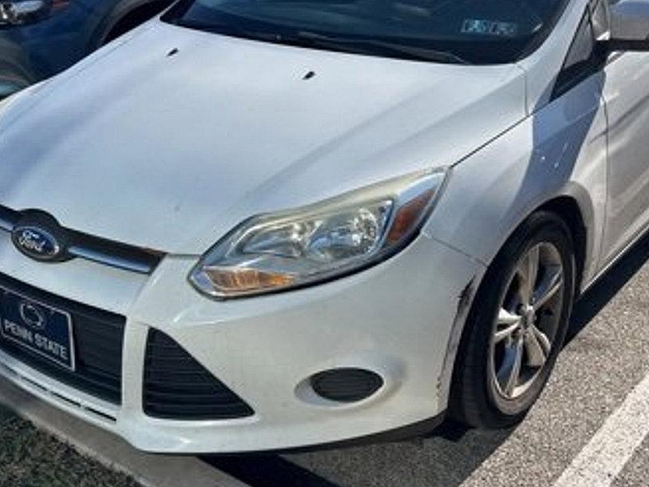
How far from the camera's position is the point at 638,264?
3.97 m

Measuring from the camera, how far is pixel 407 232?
7.76 feet

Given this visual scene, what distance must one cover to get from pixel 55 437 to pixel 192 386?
694 millimetres

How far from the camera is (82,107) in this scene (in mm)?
2965

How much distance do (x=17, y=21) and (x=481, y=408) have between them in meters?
3.16

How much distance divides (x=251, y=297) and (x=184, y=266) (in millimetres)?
180

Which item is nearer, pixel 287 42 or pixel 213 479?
pixel 213 479

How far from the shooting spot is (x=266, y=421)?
2.45 m

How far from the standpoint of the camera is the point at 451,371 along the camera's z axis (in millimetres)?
2547

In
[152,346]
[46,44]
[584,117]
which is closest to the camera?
[152,346]

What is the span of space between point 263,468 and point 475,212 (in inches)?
41.1

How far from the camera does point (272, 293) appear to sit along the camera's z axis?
234cm

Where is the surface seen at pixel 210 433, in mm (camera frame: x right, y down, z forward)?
(-288, 486, 2479)

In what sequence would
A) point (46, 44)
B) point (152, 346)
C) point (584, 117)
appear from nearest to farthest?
point (152, 346), point (584, 117), point (46, 44)

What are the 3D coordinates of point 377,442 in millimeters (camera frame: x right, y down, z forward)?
(141, 524, 2509)

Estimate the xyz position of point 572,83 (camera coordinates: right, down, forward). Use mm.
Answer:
(762, -492, 2865)

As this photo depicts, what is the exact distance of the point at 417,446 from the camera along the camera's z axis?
2.94m

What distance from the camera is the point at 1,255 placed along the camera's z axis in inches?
105

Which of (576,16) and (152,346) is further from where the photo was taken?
(576,16)

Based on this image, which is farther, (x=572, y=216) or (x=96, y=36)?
(x=96, y=36)

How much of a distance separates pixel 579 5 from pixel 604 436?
1.36 meters

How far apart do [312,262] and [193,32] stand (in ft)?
4.76

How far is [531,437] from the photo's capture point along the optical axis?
2.94m
